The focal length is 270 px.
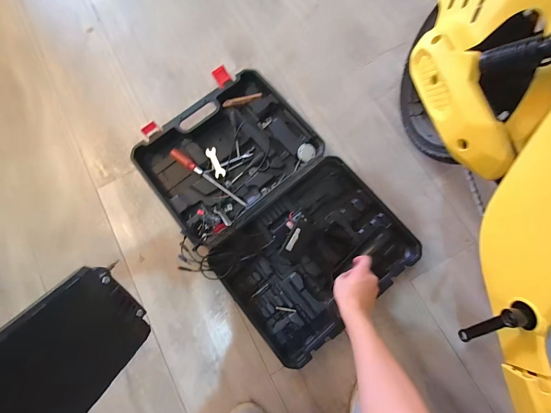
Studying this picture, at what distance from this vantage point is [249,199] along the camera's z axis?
0.69m

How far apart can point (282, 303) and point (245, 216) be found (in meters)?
0.22

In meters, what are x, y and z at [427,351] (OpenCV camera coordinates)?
(0.357, 0.342, 0.637)

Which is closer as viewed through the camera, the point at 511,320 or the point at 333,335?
the point at 511,320

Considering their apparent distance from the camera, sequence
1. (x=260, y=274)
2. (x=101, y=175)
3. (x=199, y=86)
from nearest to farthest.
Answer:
(x=260, y=274), (x=101, y=175), (x=199, y=86)

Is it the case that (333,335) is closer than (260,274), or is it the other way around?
(333,335)

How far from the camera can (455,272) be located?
68.7 cm

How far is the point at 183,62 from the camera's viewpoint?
0.81 metres

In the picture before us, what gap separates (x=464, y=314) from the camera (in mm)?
661

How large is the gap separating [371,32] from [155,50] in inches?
25.80

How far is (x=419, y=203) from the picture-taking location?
71.2 centimetres

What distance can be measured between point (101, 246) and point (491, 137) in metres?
0.85

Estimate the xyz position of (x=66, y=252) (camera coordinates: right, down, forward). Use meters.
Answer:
(-0.511, 0.114, 0.662)

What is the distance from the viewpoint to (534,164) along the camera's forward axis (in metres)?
0.37

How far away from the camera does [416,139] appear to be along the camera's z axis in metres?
0.69

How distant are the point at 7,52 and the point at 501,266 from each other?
1336 millimetres

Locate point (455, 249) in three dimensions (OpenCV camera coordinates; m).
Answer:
(0.465, 0.110, 0.697)

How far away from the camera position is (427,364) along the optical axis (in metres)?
0.63

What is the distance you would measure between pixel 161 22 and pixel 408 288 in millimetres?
1047

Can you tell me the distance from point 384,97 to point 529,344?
2.079 feet

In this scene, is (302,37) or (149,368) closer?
(149,368)

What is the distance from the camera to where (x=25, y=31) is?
2.679ft

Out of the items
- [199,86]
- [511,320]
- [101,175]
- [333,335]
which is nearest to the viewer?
[511,320]
